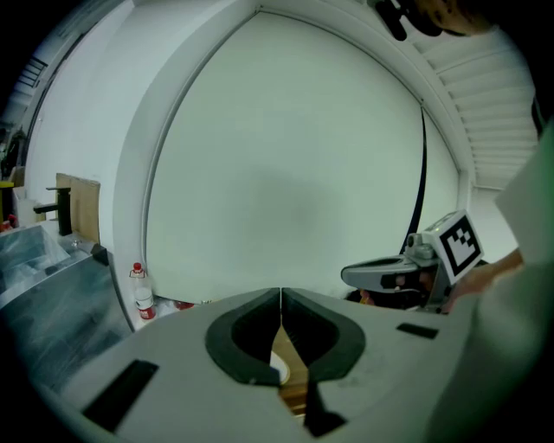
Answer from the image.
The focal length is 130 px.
[request] Calculate the distance from the white wall located at column 285, row 189 to the spot at pixel column 379, row 158.
A) 25 in B) 15 in
[reply] A) 25 in
[request] What's the depth of the white wall located at column 285, row 189 in this frame?
A) 21 in B) 12 in
[reply] A) 21 in
[request] Estimate the extra distance from the camera to the spot at pixel column 389, row 177 compared with the spot at pixel column 262, row 224.
A) 9 in B) 5 in
[reply] B) 5 in
